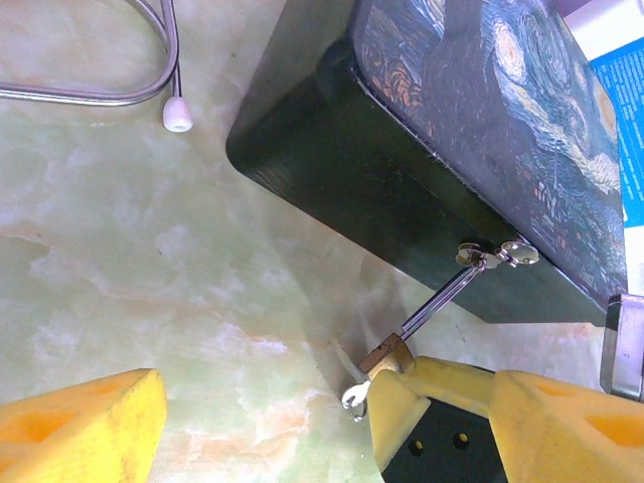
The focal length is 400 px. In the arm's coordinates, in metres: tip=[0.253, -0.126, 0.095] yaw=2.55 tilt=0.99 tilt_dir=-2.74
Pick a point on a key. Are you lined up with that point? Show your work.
Key: at (353, 394)
Going straight down, the gripper lands at: (194, 356)
Gap right in the image ≈ 0.084 m
Gap up in the image ≈ -0.018 m
Image right, in the arm's axes = (cos(yaw), sin(yaw)) = (cos(2.55), sin(2.55)) = (-0.830, 0.558)
Image up, in the arm's axes = (-sin(yaw), cos(yaw)) = (-0.558, -0.830)
Move = gap right × image right + gap up × image up = 0.084 × (-0.830, 0.558) + (-0.018) × (-0.558, -0.830) = (-0.060, 0.062) m
Target = tip + move = (0.253, -0.126) + (-0.060, 0.062) = (0.193, -0.064) m
Length of the move = √((-0.060)² + 0.062²) = 0.086 m
Lined up (within 0.02 m)? 0.086 ≥ 0.02, so no
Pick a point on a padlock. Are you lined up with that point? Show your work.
Padlock: at (387, 353)
Going straight down, the gripper lands at: (194, 356)
Gap right in the image ≈ 0.088 m
Gap up in the image ≈ 0.002 m
Image right, in the arm's axes = (cos(yaw), sin(yaw)) = (cos(2.55), sin(2.55)) = (-0.830, 0.558)
Image up, in the arm's axes = (-sin(yaw), cos(yaw)) = (-0.558, -0.830)
Move = gap right × image right + gap up × image up = 0.088 × (-0.830, 0.558) + 0.002 × (-0.558, -0.830) = (-0.074, 0.047) m
Target = tip + move = (0.253, -0.126) + (-0.074, 0.047) = (0.179, -0.079) m
Length of the move = √((-0.074)² + 0.047²) = 0.088 m
Lined up (within 0.02 m)? 0.088 ≥ 0.02, so no
